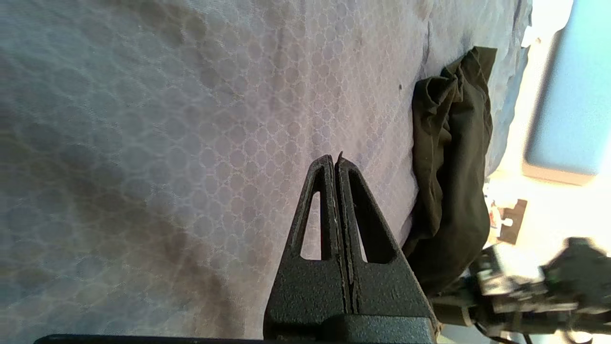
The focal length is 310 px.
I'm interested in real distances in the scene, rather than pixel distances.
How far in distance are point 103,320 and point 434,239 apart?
1.204 ft

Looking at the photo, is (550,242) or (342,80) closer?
(342,80)

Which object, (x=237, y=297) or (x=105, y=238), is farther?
(x=237, y=297)

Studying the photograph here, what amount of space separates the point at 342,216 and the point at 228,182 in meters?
0.05

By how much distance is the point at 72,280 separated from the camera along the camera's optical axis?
90 mm

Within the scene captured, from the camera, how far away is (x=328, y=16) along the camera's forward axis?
0.486 feet

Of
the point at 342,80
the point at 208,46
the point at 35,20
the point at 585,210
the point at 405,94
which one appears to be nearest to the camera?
the point at 35,20

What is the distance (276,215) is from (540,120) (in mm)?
1269

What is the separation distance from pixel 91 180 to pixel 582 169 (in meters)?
1.39

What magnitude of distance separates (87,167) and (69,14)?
0.04 m

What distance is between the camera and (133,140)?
9.0cm

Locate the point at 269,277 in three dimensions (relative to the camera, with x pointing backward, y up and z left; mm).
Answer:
(-158, -50, 18)

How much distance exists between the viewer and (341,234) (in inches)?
3.42

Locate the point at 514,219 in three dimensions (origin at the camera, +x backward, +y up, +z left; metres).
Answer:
(-1.217, -0.159, -0.831)

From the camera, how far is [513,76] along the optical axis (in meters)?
0.83

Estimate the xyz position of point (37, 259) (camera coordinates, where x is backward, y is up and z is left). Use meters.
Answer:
(-0.083, -0.022, 0.073)

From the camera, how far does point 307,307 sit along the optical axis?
69 millimetres

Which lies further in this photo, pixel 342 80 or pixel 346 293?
pixel 342 80

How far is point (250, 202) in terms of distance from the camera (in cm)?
13.2

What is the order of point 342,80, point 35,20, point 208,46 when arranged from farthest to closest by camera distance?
1. point 342,80
2. point 208,46
3. point 35,20

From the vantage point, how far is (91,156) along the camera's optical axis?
83 mm

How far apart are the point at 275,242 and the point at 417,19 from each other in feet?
0.70

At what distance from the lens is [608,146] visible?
0.99 metres
